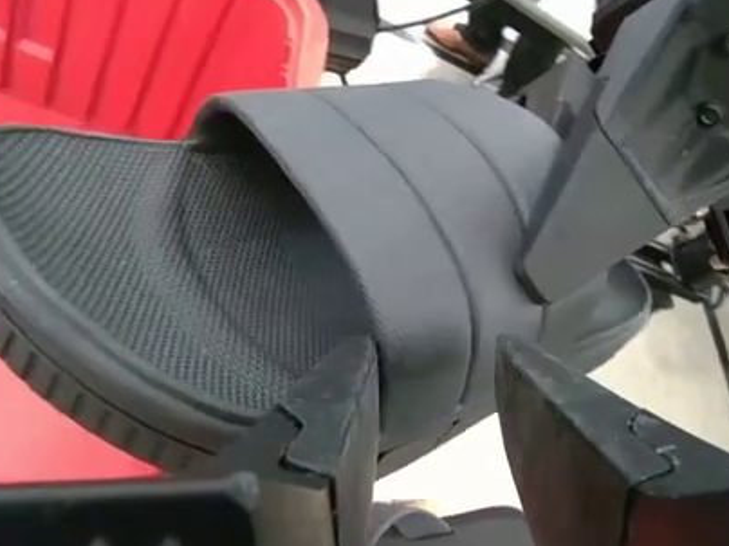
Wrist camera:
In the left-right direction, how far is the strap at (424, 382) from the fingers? The left-right offset of the strap at (424, 382) with respect to the end effector is 0.002 m left.
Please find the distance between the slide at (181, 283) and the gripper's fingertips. From the end effector fingertips to the slide at (181, 283) it is 0.055 m.
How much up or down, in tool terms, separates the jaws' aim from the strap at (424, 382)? In the wrist view, the vertical jog that puts the tool tip in line with the strap at (424, 382) is 0.007 m down.
